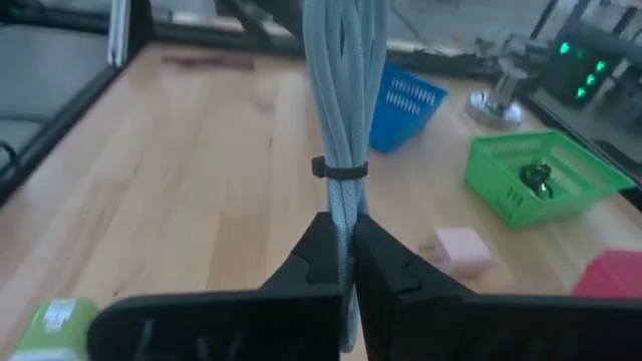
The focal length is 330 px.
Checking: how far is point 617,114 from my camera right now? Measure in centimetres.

Approximately 300 cm.

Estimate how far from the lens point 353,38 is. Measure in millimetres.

About 91 mm.

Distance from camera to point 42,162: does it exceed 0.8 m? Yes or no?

no

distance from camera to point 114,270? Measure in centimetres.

Depth: 25 cm.

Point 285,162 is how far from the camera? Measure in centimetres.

39 cm from the camera.

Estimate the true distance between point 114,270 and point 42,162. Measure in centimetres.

Approximately 17 cm.

